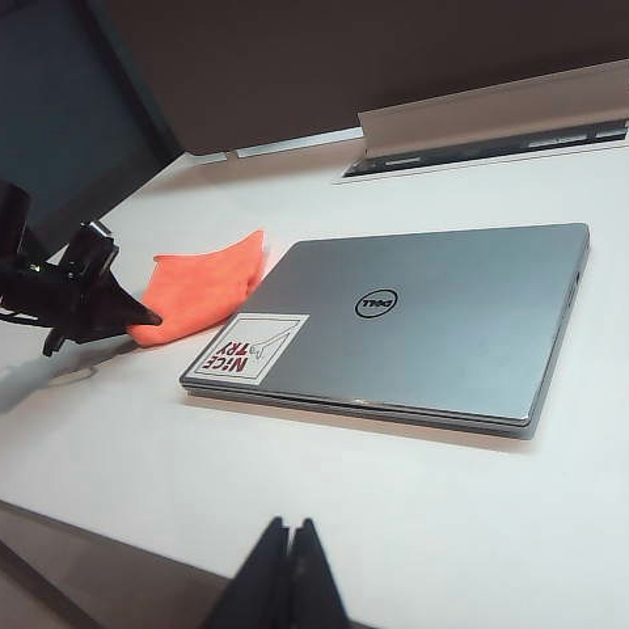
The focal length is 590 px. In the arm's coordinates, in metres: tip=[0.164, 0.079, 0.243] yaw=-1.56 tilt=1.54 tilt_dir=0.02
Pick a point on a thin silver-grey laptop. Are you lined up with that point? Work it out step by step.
Thin silver-grey laptop: at (416, 328)
Going straight down, the gripper lands: below the image
Error right in the image ≈ -0.008 m
Error up in the image ≈ 0.343 m
Image right, in the arm's axes = (cos(yaw), sin(yaw)) = (cos(-1.56), sin(-1.56)) = (0.011, -1.000)
Image up, in the arm's axes = (-sin(yaw), cos(yaw)) = (1.000, 0.011)
Move = error right × image right + error up × image up = -0.008 × (0.011, -1.000) + 0.343 × (1.000, 0.011) = (0.343, 0.012) m
New position = tip + move = (0.164, 0.079) + (0.343, 0.012) = (0.507, 0.091) m
Distance to move = √(0.343² + 0.012²) = 0.343 m
Lined up (within 0.02 m)? 0.343 ≥ 0.02, so no
